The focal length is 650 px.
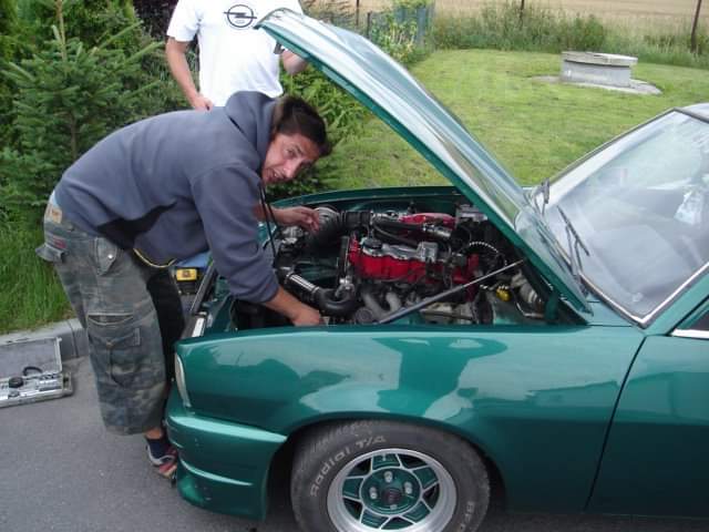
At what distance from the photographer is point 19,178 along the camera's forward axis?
4.02 m

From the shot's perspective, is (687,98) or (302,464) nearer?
(302,464)

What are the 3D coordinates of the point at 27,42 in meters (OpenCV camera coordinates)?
(-2.22, -1.51, 4.41)

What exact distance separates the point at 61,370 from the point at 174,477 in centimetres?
118

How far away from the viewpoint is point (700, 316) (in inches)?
80.1

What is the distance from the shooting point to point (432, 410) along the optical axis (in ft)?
6.75

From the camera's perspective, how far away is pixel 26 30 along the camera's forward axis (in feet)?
14.5

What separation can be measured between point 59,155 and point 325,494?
2.86 m

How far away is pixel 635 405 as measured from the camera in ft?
6.65

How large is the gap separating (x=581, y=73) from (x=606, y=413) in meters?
10.3

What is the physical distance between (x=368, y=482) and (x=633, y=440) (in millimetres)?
890

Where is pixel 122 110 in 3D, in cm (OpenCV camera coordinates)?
(-150, -101, 421)

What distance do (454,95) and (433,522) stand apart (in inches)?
315

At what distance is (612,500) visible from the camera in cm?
220

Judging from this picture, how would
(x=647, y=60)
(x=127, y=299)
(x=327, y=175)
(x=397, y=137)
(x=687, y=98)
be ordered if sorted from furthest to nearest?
(x=647, y=60) > (x=687, y=98) > (x=397, y=137) > (x=327, y=175) > (x=127, y=299)

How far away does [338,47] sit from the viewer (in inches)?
91.1

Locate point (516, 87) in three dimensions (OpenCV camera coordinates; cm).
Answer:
(258, -285, 1036)

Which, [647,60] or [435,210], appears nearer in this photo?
[435,210]

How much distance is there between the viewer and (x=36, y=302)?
3.97m

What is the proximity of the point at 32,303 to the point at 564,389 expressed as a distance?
10.7 ft

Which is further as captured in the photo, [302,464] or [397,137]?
[397,137]

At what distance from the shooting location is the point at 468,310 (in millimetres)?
2527

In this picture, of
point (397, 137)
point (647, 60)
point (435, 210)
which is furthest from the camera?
point (647, 60)
